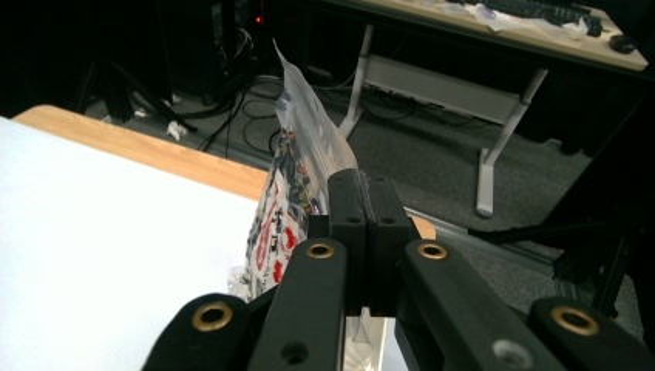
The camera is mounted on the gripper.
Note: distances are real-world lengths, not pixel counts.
direct distance the spot at pixel (64, 79)–the spot at pixel (68, 158) = 1.1 m
the spot at pixel (68, 158)/the spot at pixel (635, 20) farther from lens = The spot at pixel (635, 20)
camera range to the spot at pixel (64, 79) = 1.3 m
the spot at pixel (50, 70) depth from viewpoint = 1.3 m
